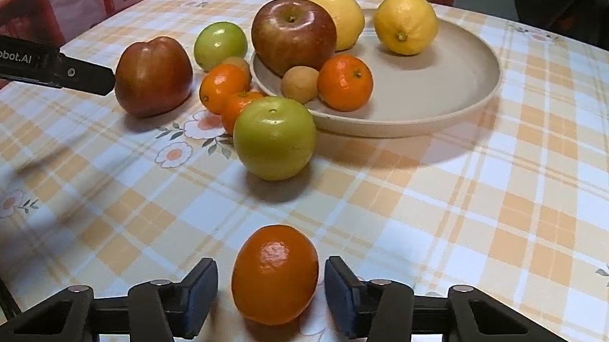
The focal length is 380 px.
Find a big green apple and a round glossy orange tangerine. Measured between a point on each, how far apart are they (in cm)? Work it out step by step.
Big green apple: pixel (274, 138), depth ≈ 19.2 cm
Round glossy orange tangerine: pixel (274, 273), depth ≈ 12.7 cm
Gap across the image ≈ 5.3 cm
Depth gap = 19.2 - 12.7 = 6.5 cm
Straight-line distance = √(gap across the image² + depth gap²) = √(5.3² + 6.5²) = 8.4 cm
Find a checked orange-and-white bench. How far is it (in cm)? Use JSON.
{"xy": [513, 188], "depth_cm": 18.4}
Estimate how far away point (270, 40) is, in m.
0.25
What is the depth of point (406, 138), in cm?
22.8
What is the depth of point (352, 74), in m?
0.23
